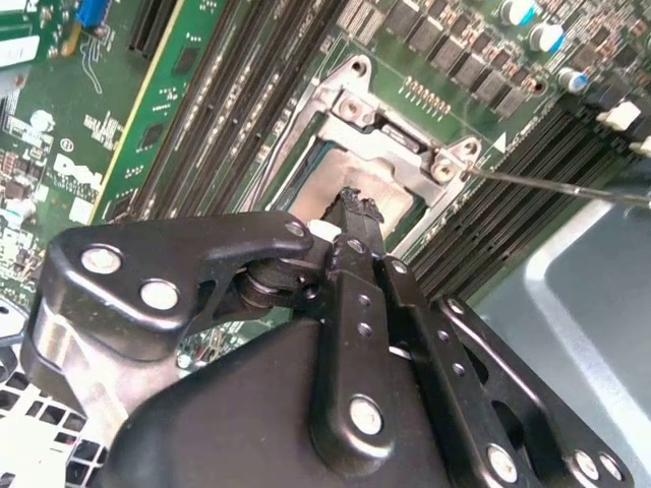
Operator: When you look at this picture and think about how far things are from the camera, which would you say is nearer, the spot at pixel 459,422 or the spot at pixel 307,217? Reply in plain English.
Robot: Of the spot at pixel 459,422 and the spot at pixel 307,217, nearest the camera position is the spot at pixel 459,422.
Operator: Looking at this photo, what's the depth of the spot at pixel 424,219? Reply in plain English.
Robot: As far as I can tell, the spot at pixel 424,219 is 180 millimetres from the camera.
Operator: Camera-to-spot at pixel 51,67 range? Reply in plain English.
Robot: As far as I can tell, the spot at pixel 51,67 is 146 millimetres from the camera.
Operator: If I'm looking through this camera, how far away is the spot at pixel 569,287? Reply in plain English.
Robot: The camera is separated from the spot at pixel 569,287 by 174 millimetres.
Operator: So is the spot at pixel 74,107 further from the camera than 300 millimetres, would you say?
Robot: nope
